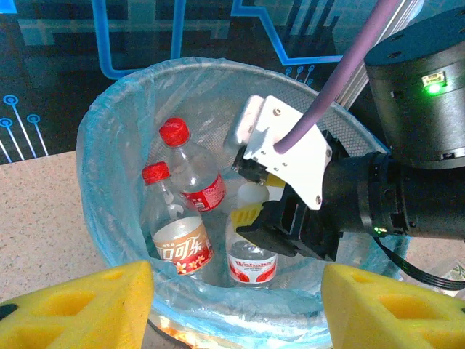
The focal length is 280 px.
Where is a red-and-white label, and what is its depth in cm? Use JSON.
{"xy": [207, 199], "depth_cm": 36.3}
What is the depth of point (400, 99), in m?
0.133
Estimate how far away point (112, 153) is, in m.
0.225
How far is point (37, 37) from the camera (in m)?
0.368
